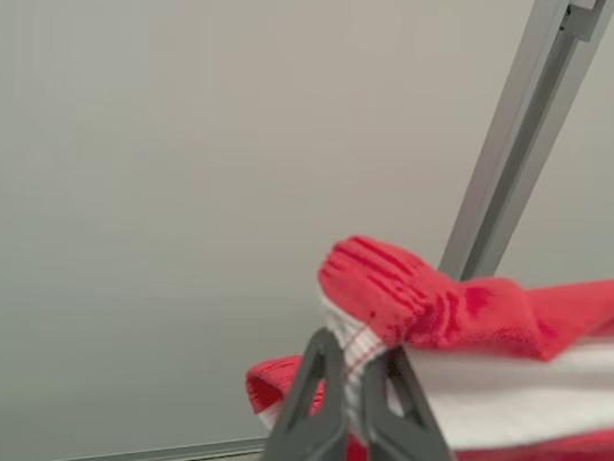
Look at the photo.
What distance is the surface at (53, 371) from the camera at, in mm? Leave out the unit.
434

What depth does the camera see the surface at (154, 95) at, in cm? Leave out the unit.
35.4

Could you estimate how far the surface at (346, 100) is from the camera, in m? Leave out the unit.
0.384

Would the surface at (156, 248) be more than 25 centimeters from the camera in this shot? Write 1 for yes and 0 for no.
1

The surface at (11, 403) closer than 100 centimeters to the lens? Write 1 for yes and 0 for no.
1

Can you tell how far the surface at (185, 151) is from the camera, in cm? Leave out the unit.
37.6

